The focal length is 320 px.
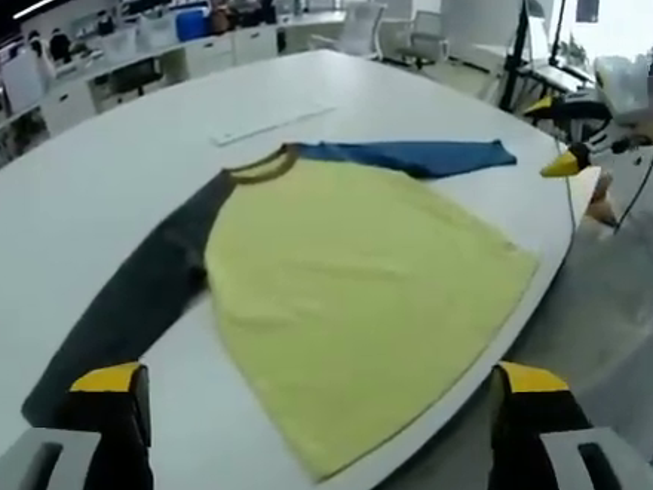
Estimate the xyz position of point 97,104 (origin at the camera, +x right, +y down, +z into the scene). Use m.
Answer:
(-1.793, -1.083, 1.788)

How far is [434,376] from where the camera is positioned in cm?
26.3

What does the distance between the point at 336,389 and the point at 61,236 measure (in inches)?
19.45

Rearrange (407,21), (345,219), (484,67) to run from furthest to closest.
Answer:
(484,67), (407,21), (345,219)

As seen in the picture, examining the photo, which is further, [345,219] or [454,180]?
[454,180]

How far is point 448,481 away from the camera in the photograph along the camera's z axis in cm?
19.4

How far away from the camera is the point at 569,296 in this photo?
1.042 ft

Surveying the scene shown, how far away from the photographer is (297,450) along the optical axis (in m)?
0.218

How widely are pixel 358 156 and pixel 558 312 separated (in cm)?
39.5

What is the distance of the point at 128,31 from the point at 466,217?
241.7cm

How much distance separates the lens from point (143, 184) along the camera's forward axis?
482 mm

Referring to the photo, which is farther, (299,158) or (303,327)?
(299,158)

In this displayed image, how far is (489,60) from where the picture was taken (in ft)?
12.531

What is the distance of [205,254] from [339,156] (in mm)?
282

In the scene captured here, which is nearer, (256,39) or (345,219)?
(345,219)

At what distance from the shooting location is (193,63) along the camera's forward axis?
1.933 meters

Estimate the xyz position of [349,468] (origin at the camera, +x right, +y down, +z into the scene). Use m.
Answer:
(0.020, 0.182, 0.208)

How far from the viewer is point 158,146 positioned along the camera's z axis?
23.01 inches

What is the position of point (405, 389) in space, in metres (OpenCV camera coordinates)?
(0.072, 0.130, 0.256)

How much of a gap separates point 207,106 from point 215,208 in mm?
469

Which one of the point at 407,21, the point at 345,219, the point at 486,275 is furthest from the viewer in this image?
the point at 407,21

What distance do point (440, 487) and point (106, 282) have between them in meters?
0.431

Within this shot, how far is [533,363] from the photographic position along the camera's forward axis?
10.44 inches
